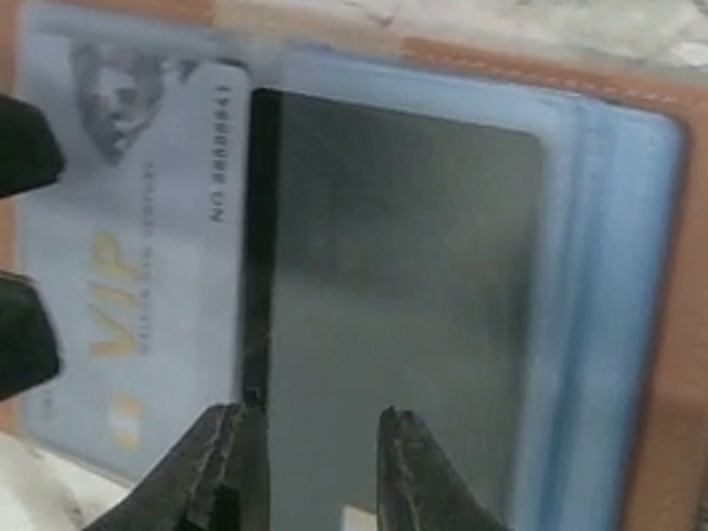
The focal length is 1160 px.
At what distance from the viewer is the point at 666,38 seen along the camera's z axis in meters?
0.166

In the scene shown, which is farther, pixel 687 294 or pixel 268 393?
pixel 268 393

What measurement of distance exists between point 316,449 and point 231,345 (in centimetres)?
2.6

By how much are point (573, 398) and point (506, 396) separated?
1.1 cm

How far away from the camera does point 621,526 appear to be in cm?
17.7

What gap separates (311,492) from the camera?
0.670 ft

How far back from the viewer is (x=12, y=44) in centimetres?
23.4

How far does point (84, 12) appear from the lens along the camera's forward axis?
0.221 meters

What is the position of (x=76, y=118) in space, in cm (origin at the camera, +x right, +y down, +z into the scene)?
(-5.3, -2.8, 22.3)

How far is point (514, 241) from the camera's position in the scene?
173 millimetres

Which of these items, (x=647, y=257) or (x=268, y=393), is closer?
(x=647, y=257)

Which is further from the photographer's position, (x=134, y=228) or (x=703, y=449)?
(x=134, y=228)

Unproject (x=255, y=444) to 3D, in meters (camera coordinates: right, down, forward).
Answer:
(-0.011, 0.021, 0.134)

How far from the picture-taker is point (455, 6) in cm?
18.4

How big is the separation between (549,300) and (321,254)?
0.041m

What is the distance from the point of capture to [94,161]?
223 millimetres

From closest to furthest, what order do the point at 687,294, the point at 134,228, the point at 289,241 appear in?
the point at 687,294
the point at 289,241
the point at 134,228

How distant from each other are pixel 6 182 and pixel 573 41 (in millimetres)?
96

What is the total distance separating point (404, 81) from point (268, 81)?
2.8 centimetres

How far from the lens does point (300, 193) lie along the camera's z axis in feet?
0.632

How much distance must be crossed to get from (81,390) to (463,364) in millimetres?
96

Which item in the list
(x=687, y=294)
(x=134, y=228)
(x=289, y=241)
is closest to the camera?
(x=687, y=294)

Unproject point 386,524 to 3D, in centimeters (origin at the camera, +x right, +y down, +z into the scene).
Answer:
(0.3, 2.6, 11.4)
